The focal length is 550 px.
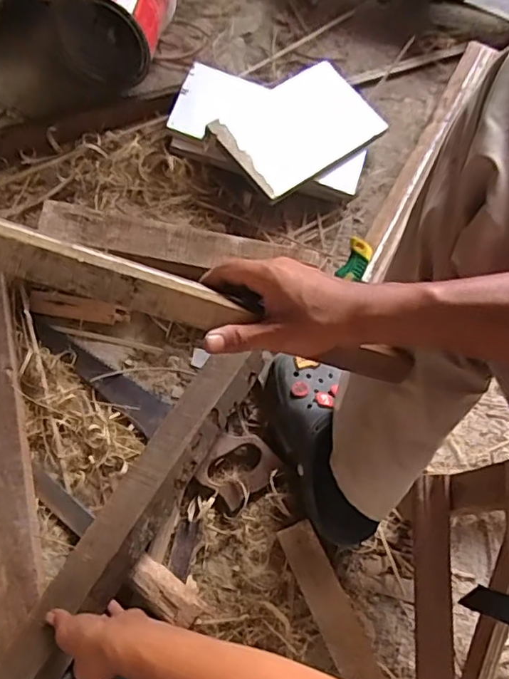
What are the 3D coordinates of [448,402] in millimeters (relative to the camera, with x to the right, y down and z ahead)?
(180, 65, 548)

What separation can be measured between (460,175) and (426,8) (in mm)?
651

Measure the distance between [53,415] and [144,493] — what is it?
17.4 cm

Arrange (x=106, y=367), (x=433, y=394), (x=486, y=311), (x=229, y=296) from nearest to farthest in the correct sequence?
1. (x=486, y=311)
2. (x=229, y=296)
3. (x=433, y=394)
4. (x=106, y=367)

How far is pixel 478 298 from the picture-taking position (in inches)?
16.10

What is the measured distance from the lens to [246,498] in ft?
2.240

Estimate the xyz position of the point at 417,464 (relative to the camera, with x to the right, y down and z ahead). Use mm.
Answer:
(163, 132, 573)

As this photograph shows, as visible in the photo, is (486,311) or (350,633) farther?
(350,633)

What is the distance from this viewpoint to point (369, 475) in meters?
0.590

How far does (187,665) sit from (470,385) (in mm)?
354

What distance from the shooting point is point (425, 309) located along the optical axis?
41.9cm

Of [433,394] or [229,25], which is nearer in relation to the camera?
[433,394]

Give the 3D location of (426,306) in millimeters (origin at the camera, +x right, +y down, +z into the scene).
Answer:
(119, -19, 417)

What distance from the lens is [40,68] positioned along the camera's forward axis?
907 millimetres

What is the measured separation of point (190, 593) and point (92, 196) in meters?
0.582

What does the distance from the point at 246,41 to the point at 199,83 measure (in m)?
0.145

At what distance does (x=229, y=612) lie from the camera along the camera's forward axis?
64.1 cm

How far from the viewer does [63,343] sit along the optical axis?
0.735 m

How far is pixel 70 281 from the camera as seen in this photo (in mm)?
390

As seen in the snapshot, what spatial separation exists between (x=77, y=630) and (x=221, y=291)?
1.104 ft

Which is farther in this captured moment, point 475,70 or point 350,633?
point 475,70

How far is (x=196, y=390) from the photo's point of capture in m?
0.706

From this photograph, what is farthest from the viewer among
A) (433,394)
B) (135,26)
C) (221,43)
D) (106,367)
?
(221,43)
